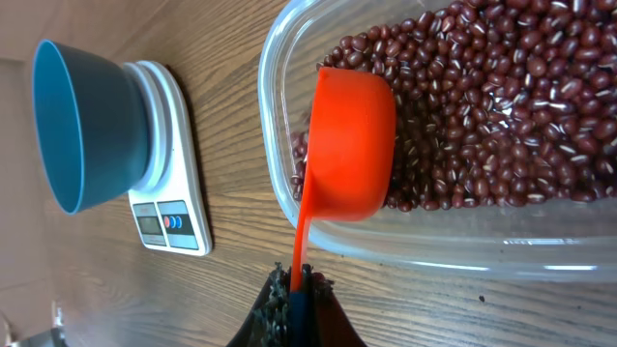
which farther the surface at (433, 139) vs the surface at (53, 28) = The surface at (53, 28)
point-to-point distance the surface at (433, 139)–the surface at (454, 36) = 0.046 m
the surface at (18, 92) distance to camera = 0.870 m
